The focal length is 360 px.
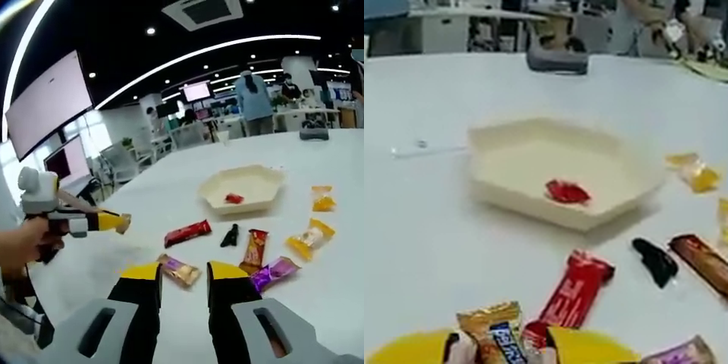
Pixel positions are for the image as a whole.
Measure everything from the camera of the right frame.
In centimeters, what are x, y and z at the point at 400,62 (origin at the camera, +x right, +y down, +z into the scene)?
(-36.5, -30.6, 82.6)

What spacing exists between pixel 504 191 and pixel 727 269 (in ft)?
0.692

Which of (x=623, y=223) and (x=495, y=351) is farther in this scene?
(x=623, y=223)

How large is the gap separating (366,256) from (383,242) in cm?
2.1

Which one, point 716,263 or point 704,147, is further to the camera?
point 704,147

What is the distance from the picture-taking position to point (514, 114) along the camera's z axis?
572 millimetres

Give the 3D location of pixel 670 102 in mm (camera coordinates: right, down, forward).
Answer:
(305, -184, 815)

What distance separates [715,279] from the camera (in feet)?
0.911

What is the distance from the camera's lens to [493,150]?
1.398 feet

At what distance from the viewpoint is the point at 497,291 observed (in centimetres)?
24.9

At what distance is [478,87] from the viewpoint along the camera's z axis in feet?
2.272

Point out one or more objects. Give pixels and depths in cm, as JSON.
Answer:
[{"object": "red bar", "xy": [575, 289], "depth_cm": 24.2}, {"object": "brown bar", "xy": [708, 266], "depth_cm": 28.6}, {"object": "orange snack packet", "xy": [497, 351], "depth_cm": 11.6}, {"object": "small red sweet", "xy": [567, 193], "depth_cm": 35.3}, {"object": "beige hexagonal container", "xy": [521, 155], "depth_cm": 42.9}]

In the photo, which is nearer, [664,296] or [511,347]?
[511,347]

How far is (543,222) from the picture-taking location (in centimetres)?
33.2

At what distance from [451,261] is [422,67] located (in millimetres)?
657

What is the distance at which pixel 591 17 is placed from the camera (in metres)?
4.513

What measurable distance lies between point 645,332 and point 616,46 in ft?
5.328

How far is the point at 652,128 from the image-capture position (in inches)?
24.45
